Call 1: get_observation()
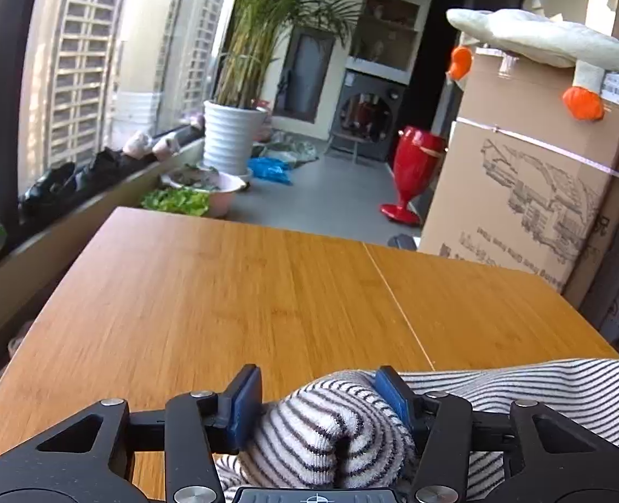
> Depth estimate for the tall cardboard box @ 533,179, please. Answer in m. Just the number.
0.8
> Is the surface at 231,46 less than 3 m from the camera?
Yes.
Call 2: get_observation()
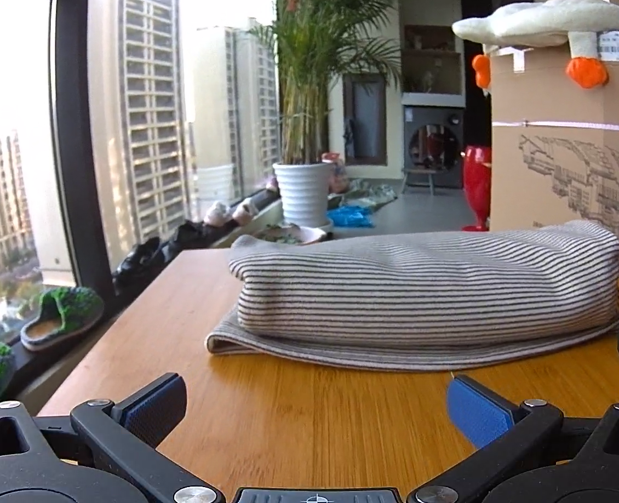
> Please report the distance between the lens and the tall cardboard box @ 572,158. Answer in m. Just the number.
0.8
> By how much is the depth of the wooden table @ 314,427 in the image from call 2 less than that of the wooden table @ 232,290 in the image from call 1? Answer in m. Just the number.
0.1
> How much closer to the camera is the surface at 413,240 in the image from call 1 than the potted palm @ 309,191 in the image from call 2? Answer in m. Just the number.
0.4
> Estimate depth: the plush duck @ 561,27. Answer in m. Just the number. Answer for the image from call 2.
0.6
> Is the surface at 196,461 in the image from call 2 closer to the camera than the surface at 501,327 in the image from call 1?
Yes.
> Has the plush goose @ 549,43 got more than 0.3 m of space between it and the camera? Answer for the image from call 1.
Yes.
